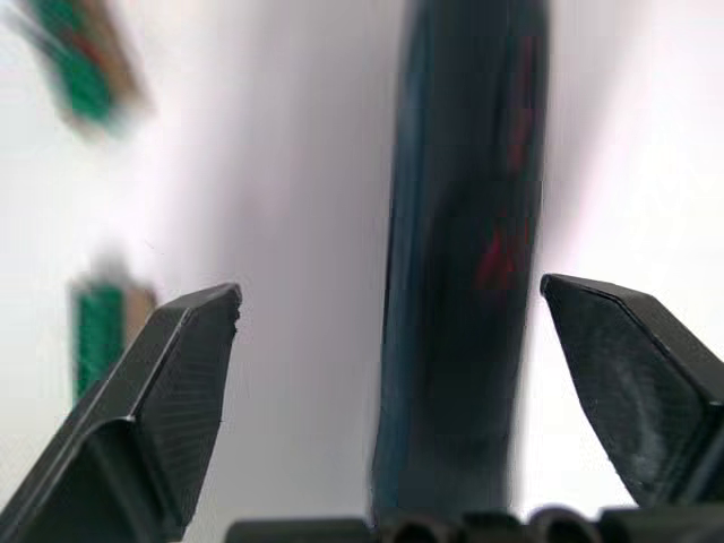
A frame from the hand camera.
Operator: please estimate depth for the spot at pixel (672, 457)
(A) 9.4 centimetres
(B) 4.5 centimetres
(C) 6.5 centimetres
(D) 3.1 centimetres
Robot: (C) 6.5 centimetres
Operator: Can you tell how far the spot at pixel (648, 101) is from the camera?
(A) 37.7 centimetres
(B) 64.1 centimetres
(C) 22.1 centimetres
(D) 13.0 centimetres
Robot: (D) 13.0 centimetres
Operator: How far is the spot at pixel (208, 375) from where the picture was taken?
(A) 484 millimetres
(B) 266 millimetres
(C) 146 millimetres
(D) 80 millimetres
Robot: (D) 80 millimetres
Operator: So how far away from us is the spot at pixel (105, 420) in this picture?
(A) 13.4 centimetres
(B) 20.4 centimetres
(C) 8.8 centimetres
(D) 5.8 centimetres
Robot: (D) 5.8 centimetres
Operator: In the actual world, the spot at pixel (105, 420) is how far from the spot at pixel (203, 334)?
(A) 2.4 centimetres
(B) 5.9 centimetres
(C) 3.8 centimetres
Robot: (A) 2.4 centimetres
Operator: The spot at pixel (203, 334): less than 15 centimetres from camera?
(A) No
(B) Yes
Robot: (B) Yes
